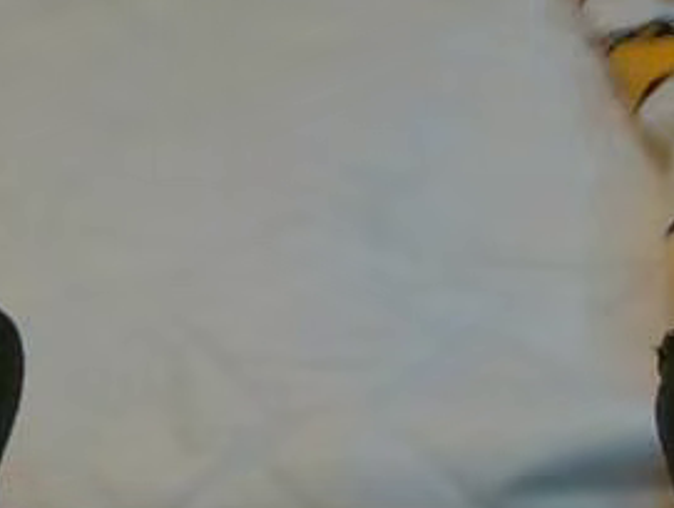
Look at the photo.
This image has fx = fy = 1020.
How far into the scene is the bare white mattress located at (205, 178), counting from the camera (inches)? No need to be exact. 19
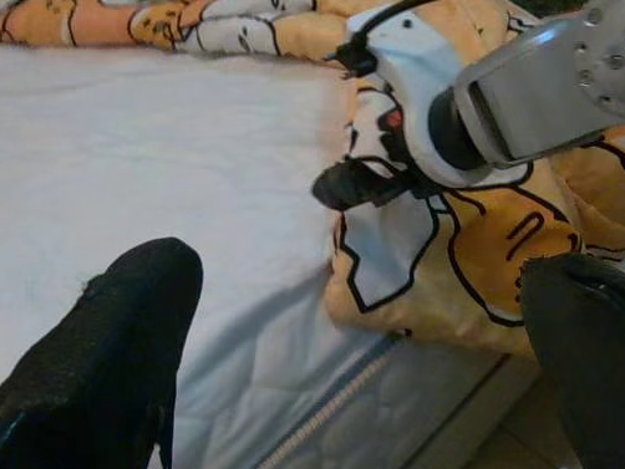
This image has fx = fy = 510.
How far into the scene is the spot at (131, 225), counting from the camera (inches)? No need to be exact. 17
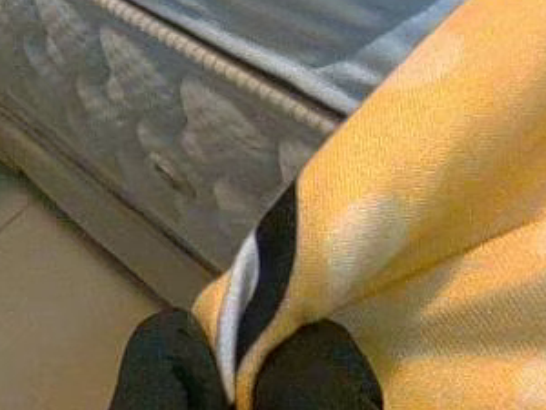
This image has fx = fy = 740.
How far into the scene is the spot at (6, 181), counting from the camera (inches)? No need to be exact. 43
